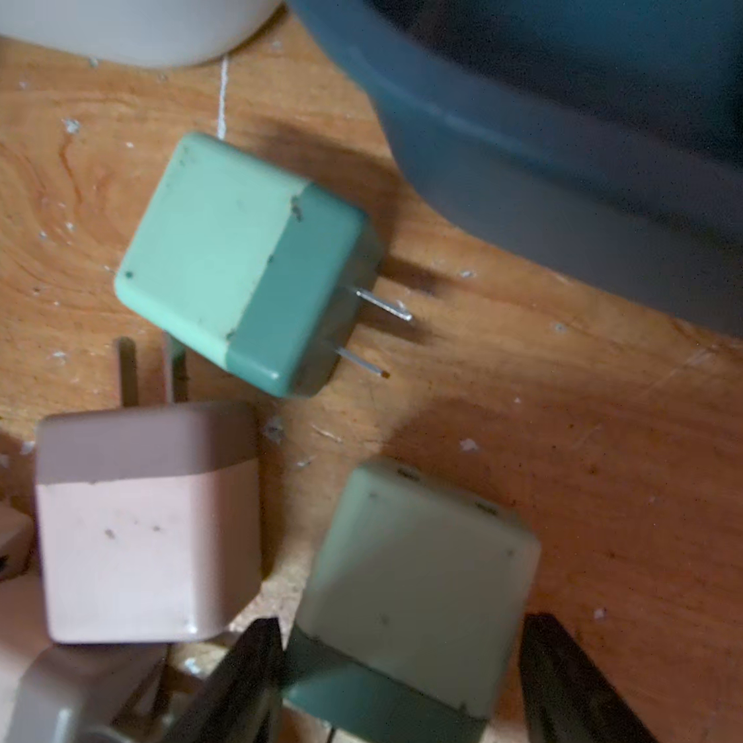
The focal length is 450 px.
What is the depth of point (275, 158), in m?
0.120
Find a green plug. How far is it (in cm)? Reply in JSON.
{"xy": [420, 583], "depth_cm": 8.2}
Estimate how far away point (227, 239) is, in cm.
9.1
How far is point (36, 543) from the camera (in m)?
0.123
